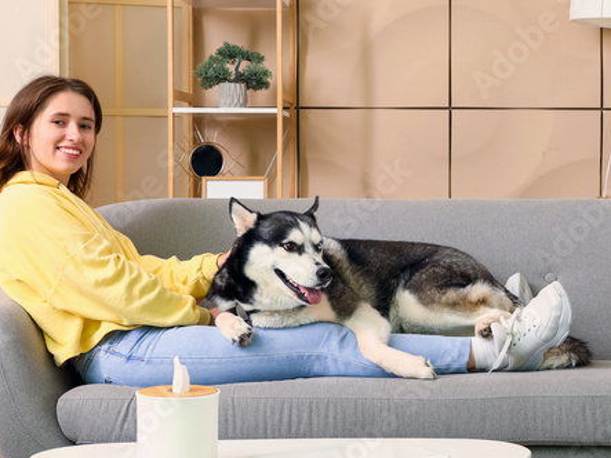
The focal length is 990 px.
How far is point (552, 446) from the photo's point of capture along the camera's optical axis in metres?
2.11

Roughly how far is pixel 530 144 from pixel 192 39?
4.63 feet

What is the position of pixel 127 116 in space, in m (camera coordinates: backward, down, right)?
(-4.07, -0.44, -0.69)

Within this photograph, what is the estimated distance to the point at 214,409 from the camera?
157 cm

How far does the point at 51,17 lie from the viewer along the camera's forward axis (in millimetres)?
3631

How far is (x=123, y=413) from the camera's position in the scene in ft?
7.16

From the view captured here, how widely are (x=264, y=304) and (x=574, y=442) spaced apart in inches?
30.1

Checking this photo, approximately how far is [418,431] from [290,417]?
0.90 ft

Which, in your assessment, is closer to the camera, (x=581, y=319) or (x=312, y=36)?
(x=581, y=319)

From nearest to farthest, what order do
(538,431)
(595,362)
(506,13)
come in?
(538,431), (595,362), (506,13)

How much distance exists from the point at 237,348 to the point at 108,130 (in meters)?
2.04

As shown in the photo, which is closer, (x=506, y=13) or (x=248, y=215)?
(x=248, y=215)

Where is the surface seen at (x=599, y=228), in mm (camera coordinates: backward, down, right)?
(-2708, -2, 825)

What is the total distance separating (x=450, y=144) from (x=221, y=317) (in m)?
1.92

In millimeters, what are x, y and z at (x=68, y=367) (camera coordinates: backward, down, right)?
(-2410, 322, -542)

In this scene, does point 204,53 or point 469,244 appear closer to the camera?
point 469,244

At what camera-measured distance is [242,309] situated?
2339mm

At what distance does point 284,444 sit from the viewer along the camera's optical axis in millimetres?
1754

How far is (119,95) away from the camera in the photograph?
407 cm

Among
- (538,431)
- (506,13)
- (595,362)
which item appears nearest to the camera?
(538,431)

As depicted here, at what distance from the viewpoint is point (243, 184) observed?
3728mm

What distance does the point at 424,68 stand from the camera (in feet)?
13.0

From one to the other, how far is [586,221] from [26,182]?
57.5 inches
